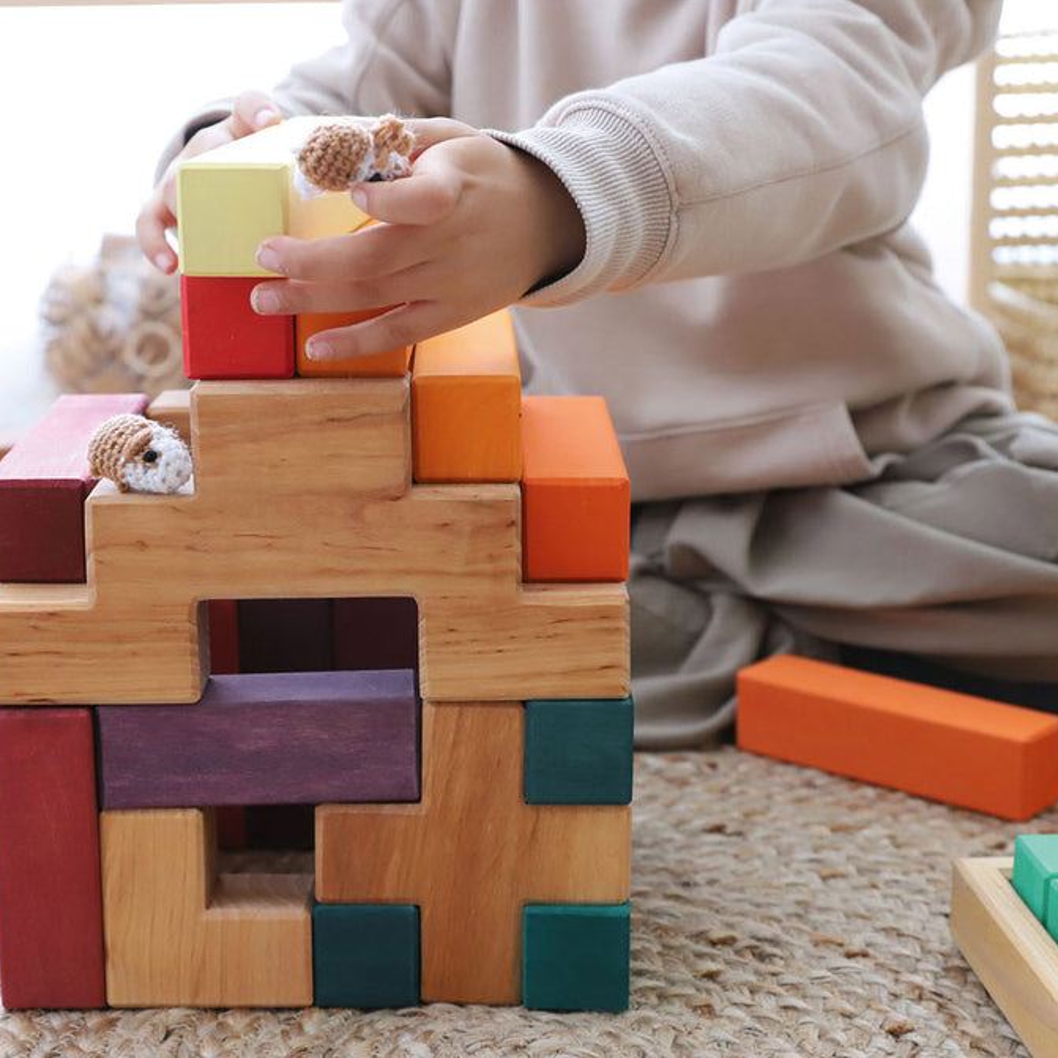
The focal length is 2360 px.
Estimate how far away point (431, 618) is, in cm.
89.8
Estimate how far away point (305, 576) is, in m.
0.90
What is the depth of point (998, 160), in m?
1.71
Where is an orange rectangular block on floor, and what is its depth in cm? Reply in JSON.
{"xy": [902, 737], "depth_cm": 114.5}
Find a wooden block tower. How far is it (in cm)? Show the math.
Position in the image: (314, 675)
Opposite edges: (289, 126), (301, 1003)
Size in the image = √((301 − 289)² + (1003 − 126)²) = 877 px
Physical size ≈ 33.8 cm
Distance = focal length × physical size ÷ size in the image = 2360 × 33.8 ÷ 877 = 91.0 cm
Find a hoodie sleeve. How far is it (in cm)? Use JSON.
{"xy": [768, 109], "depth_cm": 102.2}
